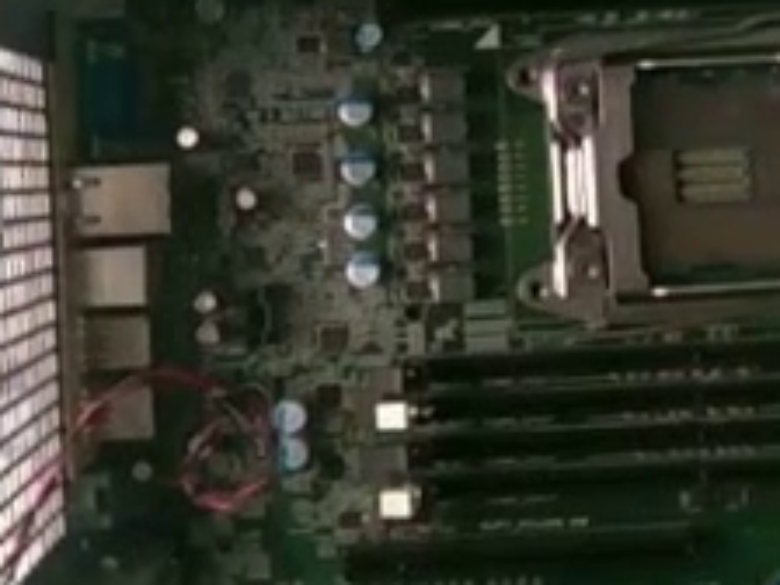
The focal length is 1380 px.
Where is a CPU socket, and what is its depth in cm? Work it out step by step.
Pixel: (705, 147)
Endpoints: (699, 30), (713, 315)
Span in the image = sqrt((713 - 699)^2 + (315 - 30)^2) = 285 px
Physical span: about 7.4 cm
Distance = focal length * physical span / span in the image = 1380 * 7.4 / 285 = 35.8 cm
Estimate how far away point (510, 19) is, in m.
0.361
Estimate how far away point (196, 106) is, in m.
0.360
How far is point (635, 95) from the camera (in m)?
0.358
